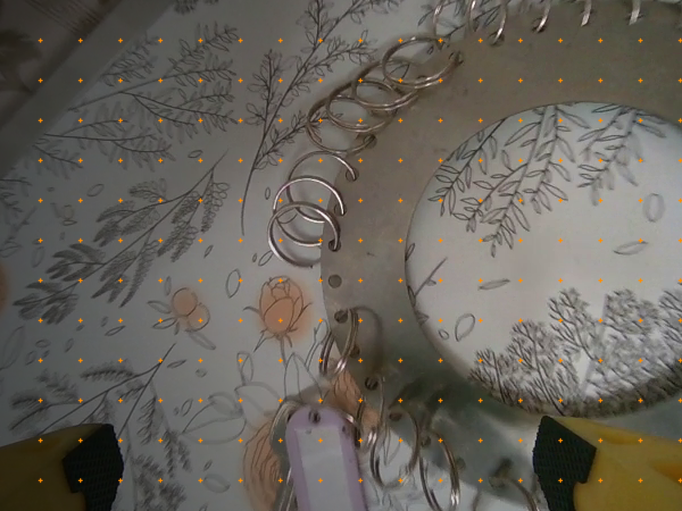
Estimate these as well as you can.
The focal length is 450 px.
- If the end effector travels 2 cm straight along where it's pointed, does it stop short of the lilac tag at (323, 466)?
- Yes
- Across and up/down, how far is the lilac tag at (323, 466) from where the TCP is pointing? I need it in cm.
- Left: 0.0 cm; down: 4.5 cm
